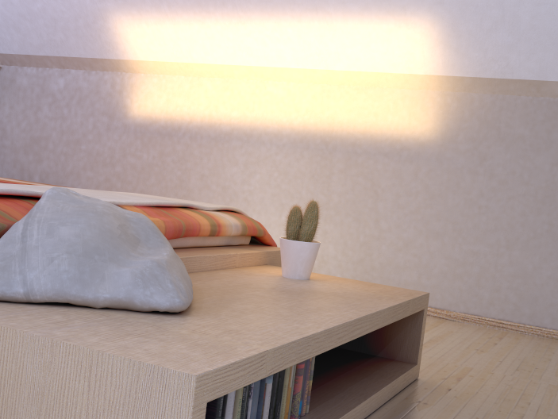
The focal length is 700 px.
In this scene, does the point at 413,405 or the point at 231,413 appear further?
the point at 413,405

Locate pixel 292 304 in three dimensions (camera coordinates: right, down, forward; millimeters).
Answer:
(36, 252, 1868)

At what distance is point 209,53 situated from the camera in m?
4.36

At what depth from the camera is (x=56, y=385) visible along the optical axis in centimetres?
122

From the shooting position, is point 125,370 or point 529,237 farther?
point 529,237

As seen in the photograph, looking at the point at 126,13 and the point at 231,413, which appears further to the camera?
the point at 126,13

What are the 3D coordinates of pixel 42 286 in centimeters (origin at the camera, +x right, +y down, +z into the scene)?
(-49, 16, 148)

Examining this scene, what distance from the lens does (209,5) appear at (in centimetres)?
411

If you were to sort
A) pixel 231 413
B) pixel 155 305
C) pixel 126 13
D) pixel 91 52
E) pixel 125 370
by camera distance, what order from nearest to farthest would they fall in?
pixel 125 370
pixel 231 413
pixel 155 305
pixel 126 13
pixel 91 52

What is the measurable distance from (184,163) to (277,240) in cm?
82

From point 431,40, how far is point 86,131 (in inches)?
97.8

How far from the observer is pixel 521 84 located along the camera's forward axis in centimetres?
361

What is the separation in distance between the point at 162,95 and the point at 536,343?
109 inches

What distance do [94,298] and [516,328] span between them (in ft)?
8.86

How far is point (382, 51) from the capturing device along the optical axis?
12.6 ft

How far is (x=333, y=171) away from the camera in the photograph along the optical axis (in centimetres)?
411

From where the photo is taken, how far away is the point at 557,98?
11.7 feet

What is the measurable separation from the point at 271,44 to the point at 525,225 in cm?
177

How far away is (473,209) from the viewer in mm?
3747

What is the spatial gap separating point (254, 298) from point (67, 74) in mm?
3618

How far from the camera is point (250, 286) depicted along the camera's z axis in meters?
2.11

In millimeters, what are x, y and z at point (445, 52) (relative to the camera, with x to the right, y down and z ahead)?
(876, -824, 3669)

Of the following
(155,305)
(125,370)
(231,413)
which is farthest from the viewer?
(155,305)
